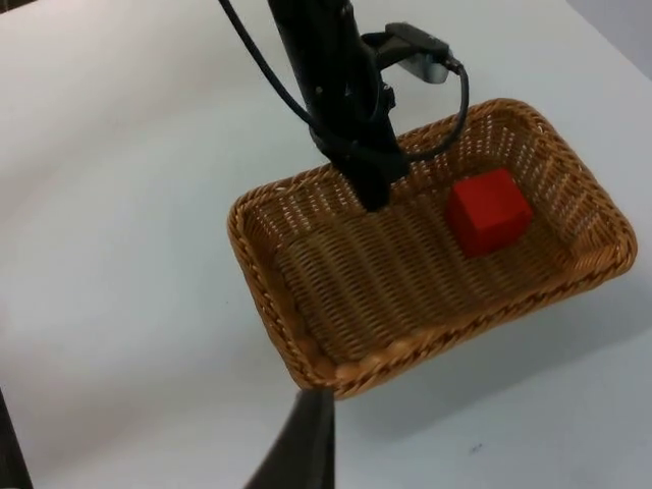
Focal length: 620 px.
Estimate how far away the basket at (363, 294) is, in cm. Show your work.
True size ≈ 29.8 cm
Edges: (260, 312), (584, 166)
Size in pixels = √((584 - 260)² + (312 - 166)²) = 355 px
Depth = focal length × true size / size in pixels = 620 × 29.8 / 355 = 52.0 cm
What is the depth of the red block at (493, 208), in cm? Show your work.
True size ≈ 6.7 cm
Edges: (451, 230), (522, 194)
Size in pixels = √((522 - 451)² + (230 - 194)²) = 80 px
Depth = focal length × true size / size in pixels = 620 × 6.7 / 80 = 51.9 cm
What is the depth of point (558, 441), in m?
0.491
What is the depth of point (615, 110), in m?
0.639
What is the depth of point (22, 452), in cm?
48.7
